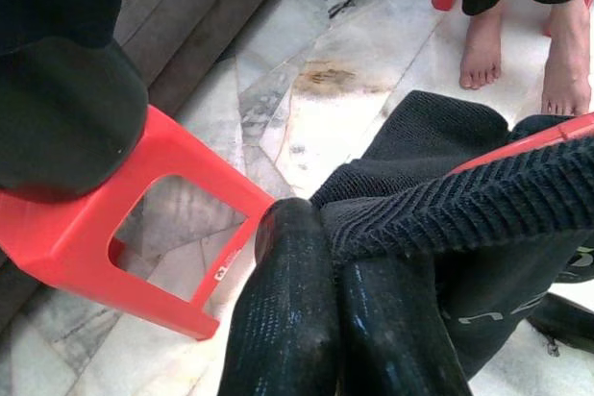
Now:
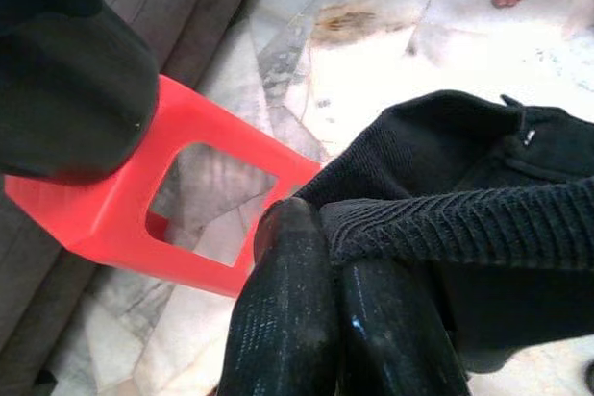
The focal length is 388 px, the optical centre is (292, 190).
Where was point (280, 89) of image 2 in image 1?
[257, 130]
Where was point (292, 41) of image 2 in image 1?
[275, 86]
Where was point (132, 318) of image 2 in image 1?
[68, 346]
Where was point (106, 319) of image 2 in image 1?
[38, 344]
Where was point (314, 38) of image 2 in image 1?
[296, 87]
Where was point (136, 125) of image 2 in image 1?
[118, 151]
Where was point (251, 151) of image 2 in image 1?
[224, 188]
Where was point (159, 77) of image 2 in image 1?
[147, 107]
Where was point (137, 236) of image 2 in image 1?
[98, 262]
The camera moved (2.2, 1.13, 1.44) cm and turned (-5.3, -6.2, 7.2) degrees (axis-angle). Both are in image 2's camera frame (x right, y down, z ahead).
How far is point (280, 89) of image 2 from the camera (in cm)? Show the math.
Same point in image 1: (257, 130)
Lens distortion: small
Corrected for the turn = (257, 130) rotated by (5.3, 6.2, -7.2) degrees = (289, 95)
Shift in x = 289 - 280 = 9 px, too small to triangulate
Depth: about 93.6 cm
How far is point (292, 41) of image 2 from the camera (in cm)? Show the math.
Same point in image 1: (275, 86)
Lens distortion: small
Corrected for the turn = (275, 86) rotated by (5.3, 6.2, -7.2) degrees = (301, 47)
Shift in x = 301 - 292 = 9 px, too small to triangulate
Depth: about 95.8 cm
